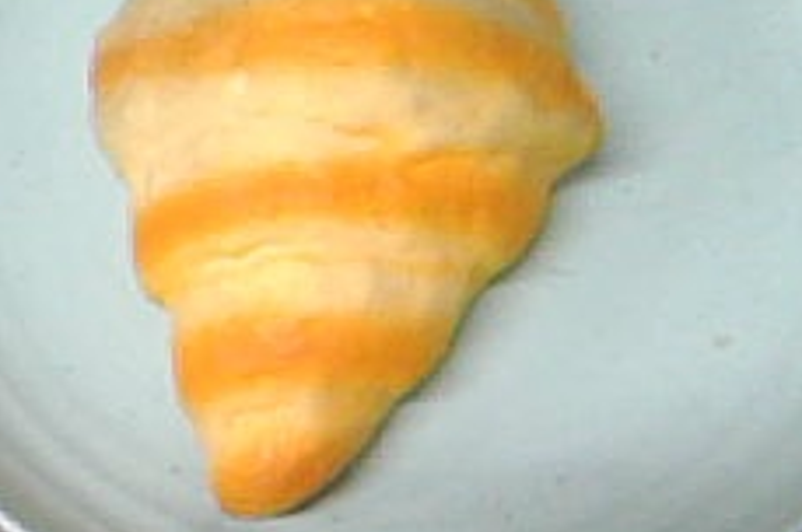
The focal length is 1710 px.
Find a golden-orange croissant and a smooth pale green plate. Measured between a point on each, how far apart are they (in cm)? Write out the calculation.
Golden-orange croissant: pixel (348, 110), depth ≈ 26.5 cm
Smooth pale green plate: pixel (737, 309), depth ≈ 29.4 cm
Offset across the image ≈ 7.6 cm
Depth offset = 29.4 − 26.5 = 2.9 cm
Total distance = √(offset across the image² + depth offset²) = √(7.6² + 2.9²) = 8.1 cm
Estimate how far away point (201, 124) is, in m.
0.273
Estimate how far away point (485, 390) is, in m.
0.292
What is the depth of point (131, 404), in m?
0.296
